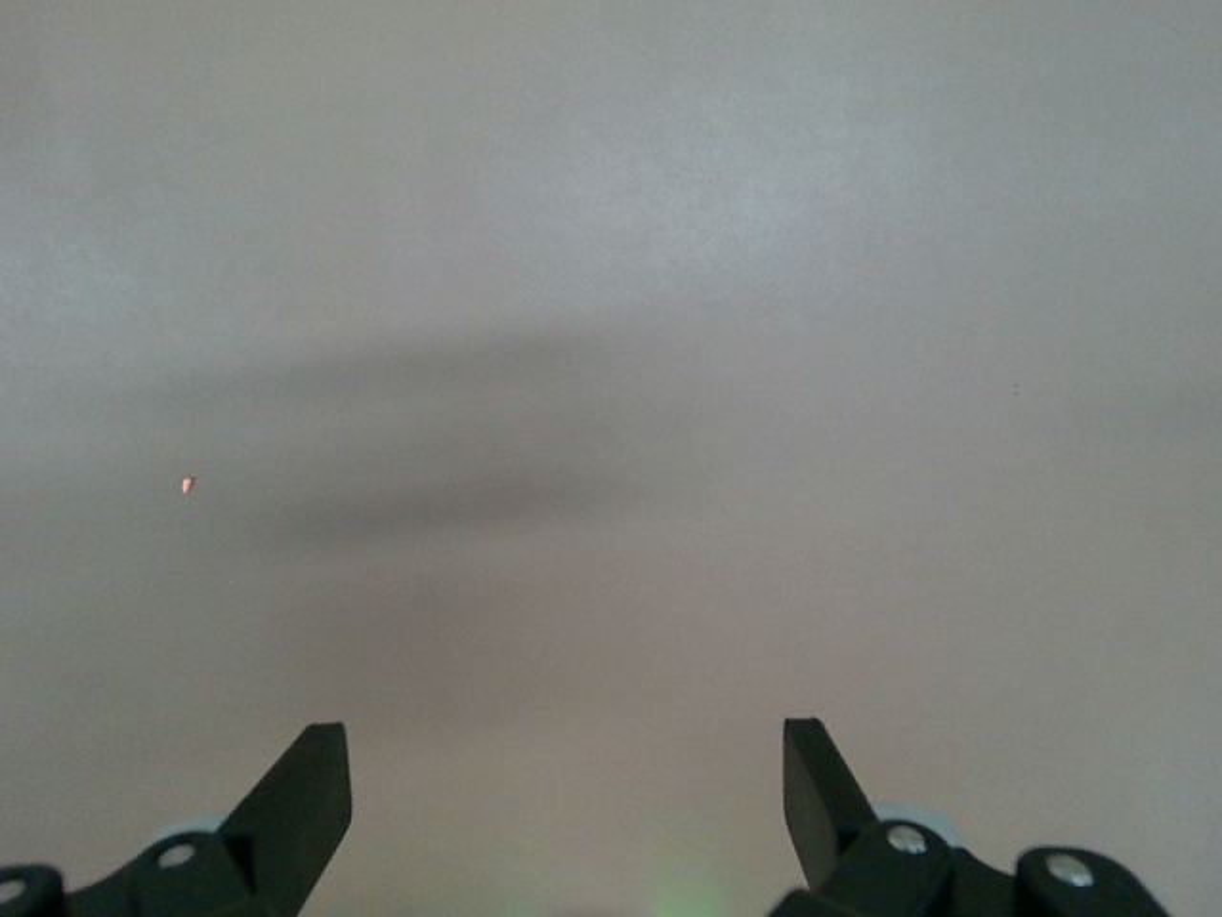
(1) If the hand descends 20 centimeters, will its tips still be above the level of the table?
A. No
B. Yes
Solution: B
